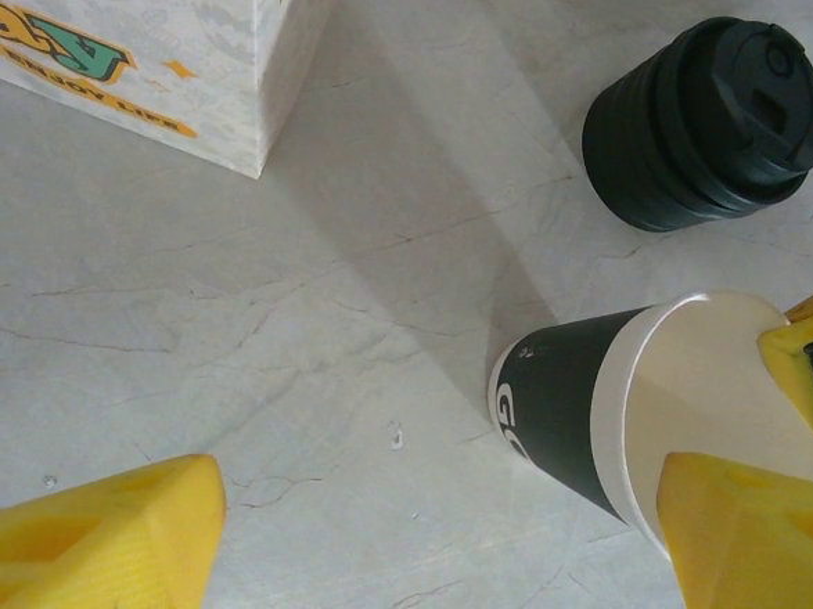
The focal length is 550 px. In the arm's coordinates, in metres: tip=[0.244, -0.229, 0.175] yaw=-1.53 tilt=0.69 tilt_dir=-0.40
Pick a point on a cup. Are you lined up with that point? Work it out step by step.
Cup: pixel (601, 395)
Spot straight below the gripper: (320, 412)
Gap right in the picture: about 0.071 m
Gap up in the picture: about 0.010 m
Picture right, in the arm's axes = (cos(yaw), sin(yaw)) = (cos(-1.53), sin(-1.53)) = (0.041, -0.999)
Picture up, in the arm's axes = (-sin(yaw), cos(yaw)) = (0.999, 0.041)
Move = gap right * picture right + gap up * picture up = 0.071 * (0.041, -0.999) + 0.010 * (0.999, 0.041) = (0.013, -0.071) m
Target = tip + move = (0.244, -0.229) + (0.013, -0.071) = (0.257, -0.300) m
Length of the move = sqrt(0.013^2 + (-0.071)^2) = 0.072 m
Lined up (within 0.02 m)? 0.072 >= 0.02, so no
